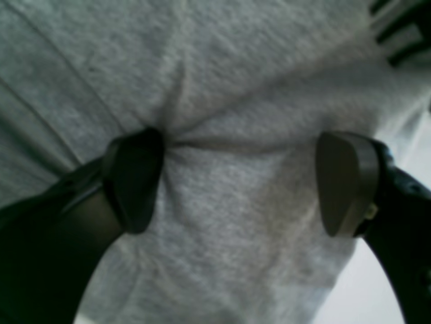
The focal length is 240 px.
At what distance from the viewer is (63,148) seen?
10.9 centimetres

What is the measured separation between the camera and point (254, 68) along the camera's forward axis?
9.6 cm

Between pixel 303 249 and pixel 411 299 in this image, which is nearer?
pixel 411 299

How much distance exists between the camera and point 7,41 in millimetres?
106

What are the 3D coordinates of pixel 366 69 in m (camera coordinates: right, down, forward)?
(0.063, -0.039, 0.096)

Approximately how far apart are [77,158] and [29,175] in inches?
0.90

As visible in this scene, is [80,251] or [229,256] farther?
[229,256]

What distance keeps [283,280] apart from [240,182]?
0.049 meters

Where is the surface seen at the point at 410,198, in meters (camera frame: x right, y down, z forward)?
(0.053, 0.010, 0.060)

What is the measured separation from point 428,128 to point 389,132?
2.8 centimetres

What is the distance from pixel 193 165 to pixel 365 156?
0.066 m

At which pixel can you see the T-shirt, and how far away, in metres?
(237, 68), 0.097 metres

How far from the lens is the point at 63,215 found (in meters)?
0.067

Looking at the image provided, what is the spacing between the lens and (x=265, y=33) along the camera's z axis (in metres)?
0.095

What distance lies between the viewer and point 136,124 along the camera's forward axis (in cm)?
10.6

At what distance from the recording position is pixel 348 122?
3.86 inches

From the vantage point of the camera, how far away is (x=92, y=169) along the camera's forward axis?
0.084 metres
